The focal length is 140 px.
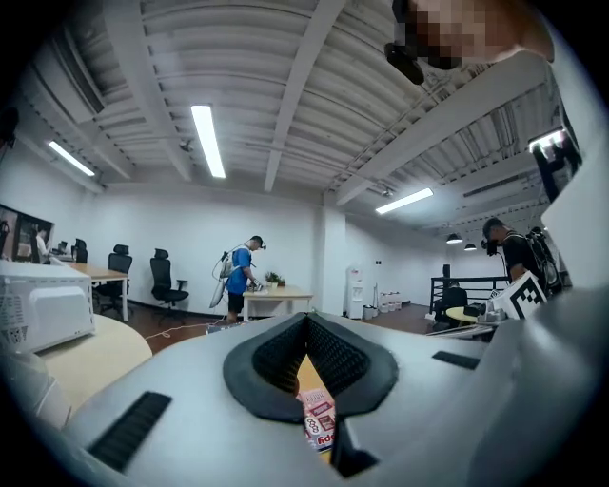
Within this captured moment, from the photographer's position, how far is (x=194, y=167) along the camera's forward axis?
92.88 inches

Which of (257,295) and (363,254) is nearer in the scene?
(257,295)

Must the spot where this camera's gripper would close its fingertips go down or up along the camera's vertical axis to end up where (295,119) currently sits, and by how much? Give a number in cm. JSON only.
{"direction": "up", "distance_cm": 168.9}

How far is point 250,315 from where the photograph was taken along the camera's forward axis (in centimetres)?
255.0

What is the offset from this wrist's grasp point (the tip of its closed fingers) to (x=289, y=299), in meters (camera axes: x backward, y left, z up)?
(-1.805, 0.218, -0.727)

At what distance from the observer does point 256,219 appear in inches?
111.82

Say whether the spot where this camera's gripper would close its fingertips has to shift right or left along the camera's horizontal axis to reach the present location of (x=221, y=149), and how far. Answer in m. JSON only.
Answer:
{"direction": "left", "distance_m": 1.445}

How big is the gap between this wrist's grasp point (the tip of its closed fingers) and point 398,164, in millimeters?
2393

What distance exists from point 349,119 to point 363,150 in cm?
64.1

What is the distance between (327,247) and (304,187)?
150.5 centimetres

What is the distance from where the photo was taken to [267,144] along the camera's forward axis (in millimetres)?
2008

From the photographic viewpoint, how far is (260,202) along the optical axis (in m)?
2.899

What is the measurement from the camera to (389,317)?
3.020m

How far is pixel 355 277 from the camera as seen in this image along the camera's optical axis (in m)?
3.185

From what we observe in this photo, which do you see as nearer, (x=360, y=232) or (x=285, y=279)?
(x=285, y=279)

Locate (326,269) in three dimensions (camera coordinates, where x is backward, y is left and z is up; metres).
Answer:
(-2.993, -0.468, -0.562)

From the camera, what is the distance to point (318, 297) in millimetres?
3050

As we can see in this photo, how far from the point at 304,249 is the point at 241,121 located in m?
2.591

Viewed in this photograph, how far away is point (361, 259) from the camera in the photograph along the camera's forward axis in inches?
142.27

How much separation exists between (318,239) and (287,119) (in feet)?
7.969

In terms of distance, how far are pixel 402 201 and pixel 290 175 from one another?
7.435 feet

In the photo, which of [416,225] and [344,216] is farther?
[416,225]

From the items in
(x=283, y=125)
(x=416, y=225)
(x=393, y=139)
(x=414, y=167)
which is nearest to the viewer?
(x=283, y=125)

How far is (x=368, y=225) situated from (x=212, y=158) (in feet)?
12.520

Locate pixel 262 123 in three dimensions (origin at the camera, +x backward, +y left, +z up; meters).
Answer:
(-1.609, 0.593, 1.677)

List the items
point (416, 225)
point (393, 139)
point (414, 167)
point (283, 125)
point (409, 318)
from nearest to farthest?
1. point (283, 125)
2. point (393, 139)
3. point (414, 167)
4. point (409, 318)
5. point (416, 225)

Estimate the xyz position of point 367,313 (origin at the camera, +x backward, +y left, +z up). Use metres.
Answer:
(-3.000, -1.469, -1.642)
